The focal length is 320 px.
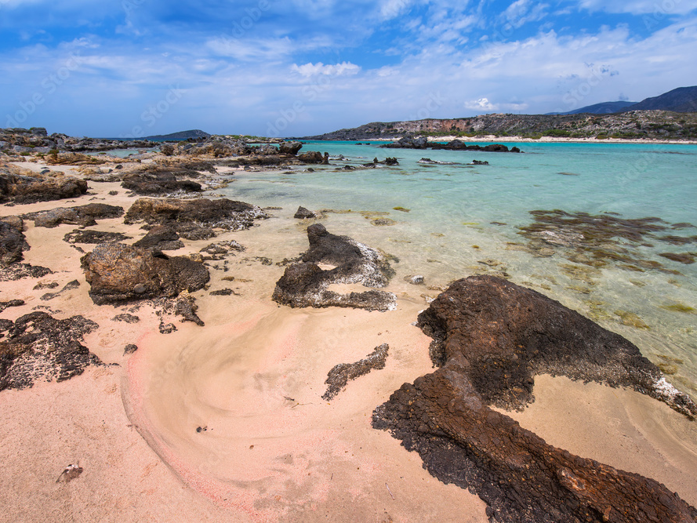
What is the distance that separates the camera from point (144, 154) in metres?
33.1

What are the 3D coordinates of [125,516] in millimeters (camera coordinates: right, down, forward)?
(-1421, 1618, 2035)

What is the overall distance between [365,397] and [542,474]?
151 centimetres

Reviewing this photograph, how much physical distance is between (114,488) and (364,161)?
1480 inches

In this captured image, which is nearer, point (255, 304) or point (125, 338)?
point (125, 338)

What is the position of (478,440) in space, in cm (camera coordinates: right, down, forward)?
(97, 133, 240)

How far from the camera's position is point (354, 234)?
9236mm

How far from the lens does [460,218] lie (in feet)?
36.3

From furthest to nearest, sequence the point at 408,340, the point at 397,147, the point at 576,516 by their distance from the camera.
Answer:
1. the point at 397,147
2. the point at 408,340
3. the point at 576,516

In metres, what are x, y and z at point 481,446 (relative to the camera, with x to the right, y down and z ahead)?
(0.97, 1.35, 2.36)

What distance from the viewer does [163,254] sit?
5463 millimetres

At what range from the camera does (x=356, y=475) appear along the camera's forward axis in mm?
2370

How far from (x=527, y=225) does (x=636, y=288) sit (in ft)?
14.9

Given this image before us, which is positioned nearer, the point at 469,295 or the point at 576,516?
the point at 576,516

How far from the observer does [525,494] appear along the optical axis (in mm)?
2082

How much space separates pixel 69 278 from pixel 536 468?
6566mm

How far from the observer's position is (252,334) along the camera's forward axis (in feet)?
13.9

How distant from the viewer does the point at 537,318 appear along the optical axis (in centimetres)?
369

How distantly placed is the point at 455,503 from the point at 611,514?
874 mm

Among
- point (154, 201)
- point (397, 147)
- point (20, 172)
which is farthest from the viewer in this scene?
point (397, 147)

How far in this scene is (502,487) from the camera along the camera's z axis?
7.07 ft

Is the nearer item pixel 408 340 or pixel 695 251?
pixel 408 340

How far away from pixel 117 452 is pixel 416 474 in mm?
2276
